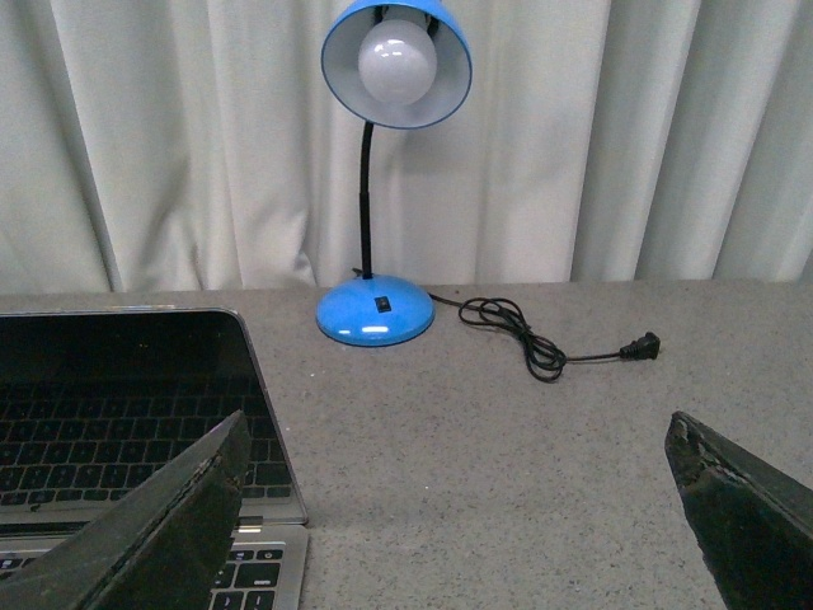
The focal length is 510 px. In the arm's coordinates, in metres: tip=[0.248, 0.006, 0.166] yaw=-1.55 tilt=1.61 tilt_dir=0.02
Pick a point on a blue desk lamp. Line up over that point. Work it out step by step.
Blue desk lamp: pixel (396, 60)
Going straight down, the gripper lands: below the image
Gap right in the image ≈ -0.014 m
Gap up in the image ≈ 0.361 m
Image right, in the arm's axes = (cos(yaw), sin(yaw)) = (cos(-1.55), sin(-1.55)) = (0.021, -1.000)
Image up, in the arm's axes = (-sin(yaw), cos(yaw)) = (1.000, 0.021)
Move = gap right × image right + gap up × image up = -0.014 × (0.021, -1.000) + 0.361 × (1.000, 0.021) = (0.361, 0.022) m
Goal = tip + move = (0.248, 0.006) + (0.361, 0.022) = (0.609, 0.028) m
Distance to move = √(0.361² + 0.022²) = 0.362 m
Lined up to begin with (within 0.02 m)? 0.362 ≥ 0.02, so no
